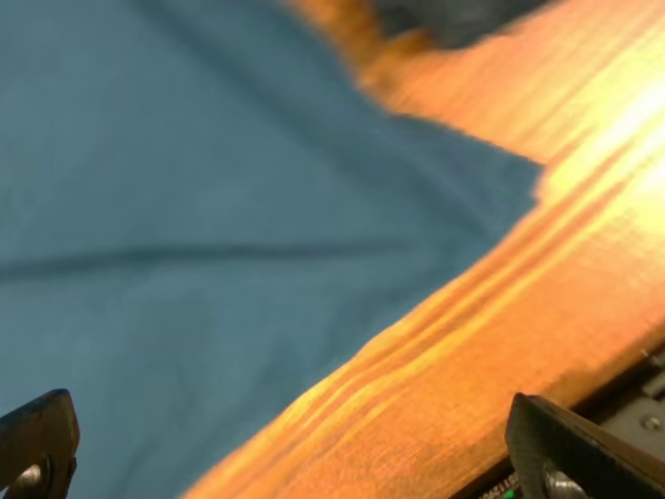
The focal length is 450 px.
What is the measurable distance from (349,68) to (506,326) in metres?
0.174

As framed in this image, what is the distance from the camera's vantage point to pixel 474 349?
0.281 metres

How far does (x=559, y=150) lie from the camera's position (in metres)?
0.244

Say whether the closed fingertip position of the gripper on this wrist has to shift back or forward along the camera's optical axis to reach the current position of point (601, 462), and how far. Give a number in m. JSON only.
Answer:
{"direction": "back", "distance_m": 0.024}

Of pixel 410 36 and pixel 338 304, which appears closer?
pixel 410 36

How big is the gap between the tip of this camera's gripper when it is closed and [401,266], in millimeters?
177

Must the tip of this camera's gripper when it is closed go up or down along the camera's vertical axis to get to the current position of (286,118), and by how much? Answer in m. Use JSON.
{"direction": "up", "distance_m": 0.105}

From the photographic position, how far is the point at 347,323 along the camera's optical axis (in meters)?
0.277

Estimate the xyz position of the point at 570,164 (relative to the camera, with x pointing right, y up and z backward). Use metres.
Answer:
(0.126, 0.045, -0.246)

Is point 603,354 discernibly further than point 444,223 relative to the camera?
Yes

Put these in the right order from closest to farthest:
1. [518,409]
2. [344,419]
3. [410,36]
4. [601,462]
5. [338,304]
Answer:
[601,462] → [518,409] → [410,36] → [338,304] → [344,419]

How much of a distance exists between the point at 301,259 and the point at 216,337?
7.8 centimetres

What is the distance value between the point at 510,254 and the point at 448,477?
16.1cm

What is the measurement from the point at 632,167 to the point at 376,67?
145 millimetres

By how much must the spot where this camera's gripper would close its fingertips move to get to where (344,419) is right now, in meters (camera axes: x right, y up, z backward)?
(0.014, -0.078, -0.206)

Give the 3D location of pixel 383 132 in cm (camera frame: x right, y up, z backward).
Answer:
(2.5, 6.0, -23.1)

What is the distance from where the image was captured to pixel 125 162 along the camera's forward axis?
0.255 m

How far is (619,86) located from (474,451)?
23.2 centimetres

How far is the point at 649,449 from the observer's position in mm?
261

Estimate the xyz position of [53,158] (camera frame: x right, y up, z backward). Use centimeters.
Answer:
(-16.7, 5.4, -25.6)

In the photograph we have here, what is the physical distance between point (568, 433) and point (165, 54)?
24.7 centimetres

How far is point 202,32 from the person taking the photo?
0.764ft

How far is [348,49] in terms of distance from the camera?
0.766ft

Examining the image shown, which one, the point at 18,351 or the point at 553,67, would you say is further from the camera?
the point at 18,351

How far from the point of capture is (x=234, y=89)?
24.0 cm

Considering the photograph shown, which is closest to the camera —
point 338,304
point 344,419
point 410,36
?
point 410,36

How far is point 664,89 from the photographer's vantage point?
234 mm
